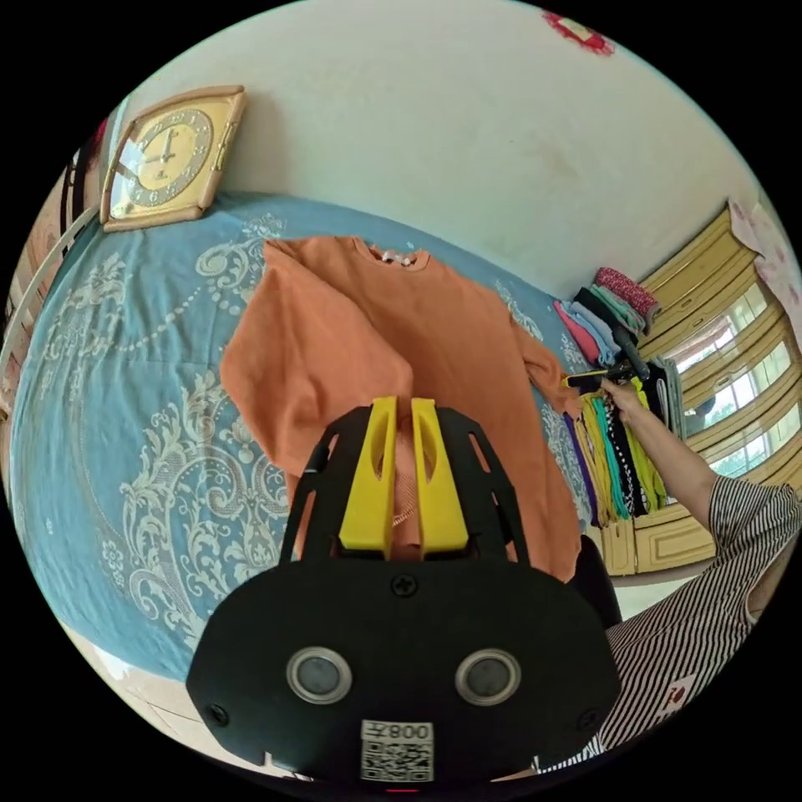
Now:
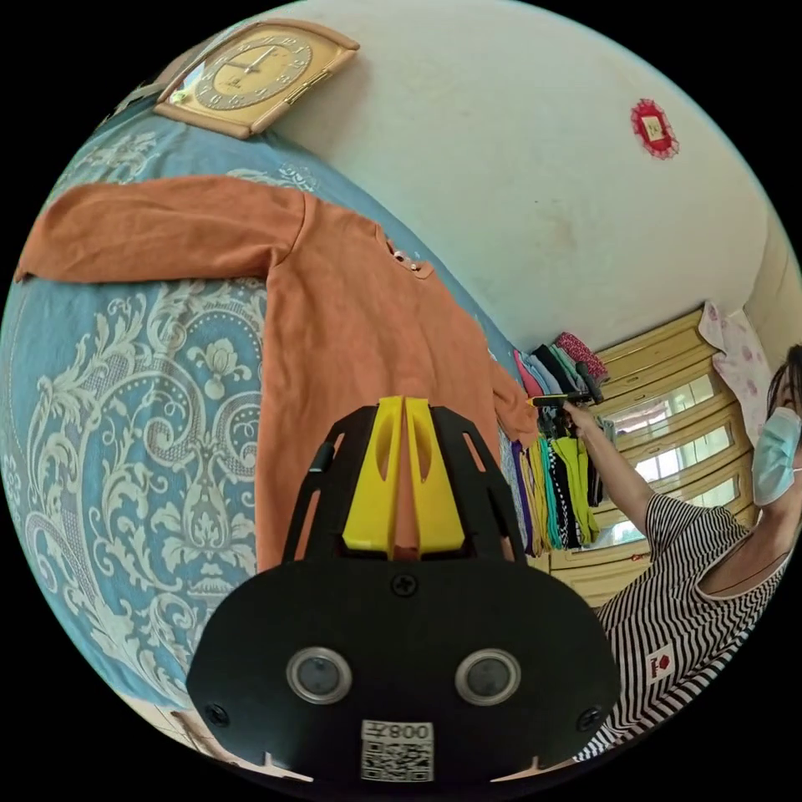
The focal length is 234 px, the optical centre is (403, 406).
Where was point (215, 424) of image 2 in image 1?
[253, 481]
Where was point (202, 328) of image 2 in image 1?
[224, 413]
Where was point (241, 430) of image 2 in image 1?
[273, 480]
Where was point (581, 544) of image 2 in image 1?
[647, 511]
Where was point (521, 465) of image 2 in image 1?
[577, 433]
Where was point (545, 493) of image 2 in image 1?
[607, 459]
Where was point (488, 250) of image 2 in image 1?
[485, 210]
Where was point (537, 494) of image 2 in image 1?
[598, 461]
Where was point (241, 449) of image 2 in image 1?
[276, 494]
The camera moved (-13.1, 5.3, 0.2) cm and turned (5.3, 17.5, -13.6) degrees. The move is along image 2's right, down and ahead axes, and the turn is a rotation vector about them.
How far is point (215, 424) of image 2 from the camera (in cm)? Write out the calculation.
Same point in image 1: (253, 481)
Lens distortion: too large to triangulate
Estimated depth ≈ 21.6 cm
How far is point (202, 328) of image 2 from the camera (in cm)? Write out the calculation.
Same point in image 1: (224, 413)
Lens distortion: too large to triangulate
Estimated depth ≈ 22.3 cm
